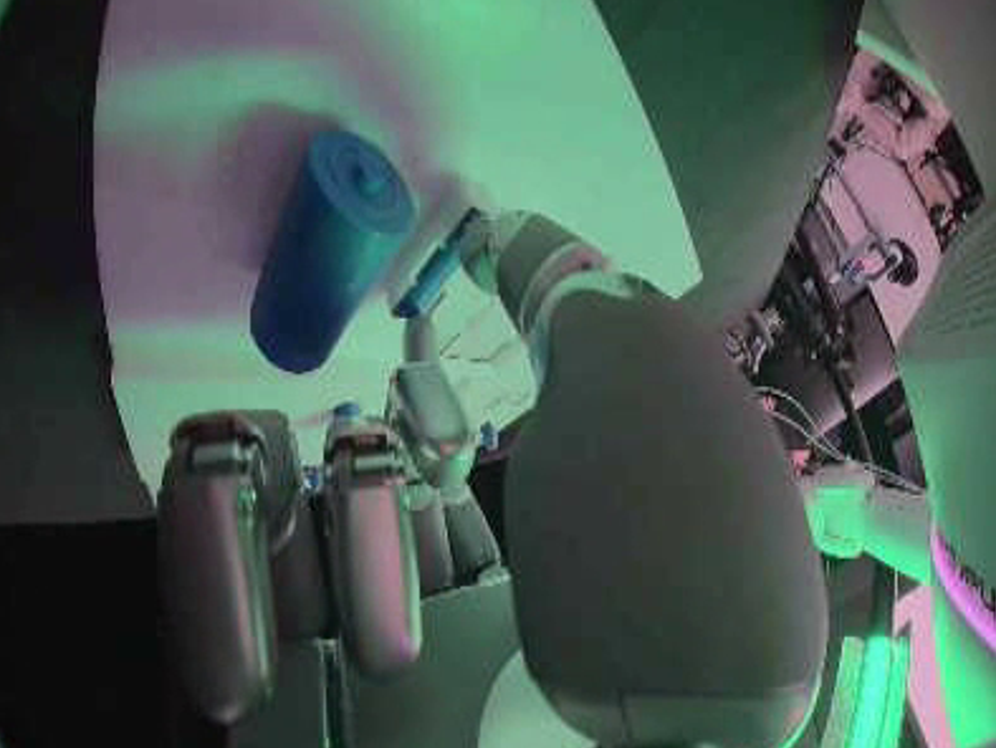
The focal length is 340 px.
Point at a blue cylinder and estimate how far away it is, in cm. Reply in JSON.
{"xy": [324, 248], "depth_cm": 7.6}
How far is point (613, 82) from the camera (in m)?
0.104
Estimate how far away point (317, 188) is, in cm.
6.8
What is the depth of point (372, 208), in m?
0.080
